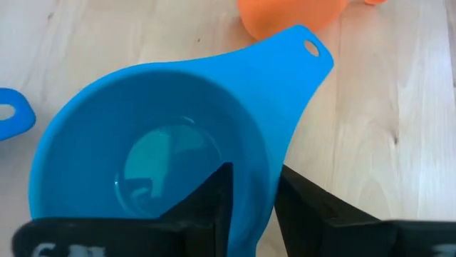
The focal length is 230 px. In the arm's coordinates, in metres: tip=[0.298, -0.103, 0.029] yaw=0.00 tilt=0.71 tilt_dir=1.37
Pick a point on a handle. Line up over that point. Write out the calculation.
Handle: pixel (18, 124)
Going straight down, the gripper lands at: (251, 171)
Offset right in the image ≈ -0.118 m
Offset up in the image ≈ 0.024 m
Image right, in the arm's axes = (cos(yaw), sin(yaw)) = (cos(0.00), sin(0.00)) = (1.000, 0.000)
Image up, in the arm's axes = (-sin(yaw), cos(yaw)) = (0.000, 1.000)
Move = offset right × image right + offset up × image up = -0.118 × (1.000, 0.000) + 0.024 × (0.000, 1.000) = (-0.118, 0.024) m
New position = tip + move = (0.298, -0.103) + (-0.118, 0.024) = (0.180, -0.079) m
Distance to move = √((-0.118)² + 0.024²) = 0.120 m
Lined up to begin with (within 0.02 m)? 0.120 ≥ 0.02, so no
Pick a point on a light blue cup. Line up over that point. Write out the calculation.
Light blue cup: pixel (168, 118)
Going straight down, the gripper lands at: (251, 171)
Offset right in the image ≈ -0.043 m
Offset up in the image ≈ 0.031 m
Image right, in the arm's axes = (cos(yaw), sin(yaw)) = (cos(0.00), sin(0.00)) = (1.000, 0.000)
Image up, in the arm's axes = (-sin(yaw), cos(yaw)) = (0.000, 1.000)
Move = offset right × image right + offset up × image up = -0.043 × (1.000, 0.000) + 0.031 × (0.000, 1.000) = (-0.043, 0.031) m
New position = tip + move = (0.298, -0.103) + (-0.043, 0.031) = (0.255, -0.072) m
Distance to move = √((-0.043)² + 0.031²) = 0.053 m
Lined up to begin with (within 0.02 m)? 0.053 ≥ 0.02, so no
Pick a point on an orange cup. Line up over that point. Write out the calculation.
Orange cup: pixel (269, 16)
Going straight down, the gripper lands at: (251, 171)
Offset right in the image ≈ 0.013 m
Offset up in the image ≈ 0.092 m
Image right, in the arm's axes = (cos(yaw), sin(yaw)) = (cos(0.00), sin(0.00)) = (1.000, 0.000)
Image up, in the arm's axes = (-sin(yaw), cos(yaw)) = (0.000, 1.000)
Move = offset right × image right + offset up × image up = 0.013 × (1.000, 0.000) + 0.092 × (0.000, 1.000) = (0.013, 0.092) m
New position = tip + move = (0.298, -0.103) + (0.013, 0.092) = (0.311, -0.011) m
Distance to move = √(0.013² + 0.092²) = 0.093 m
Lined up to begin with (within 0.02 m)? 0.093 ≥ 0.02, so no
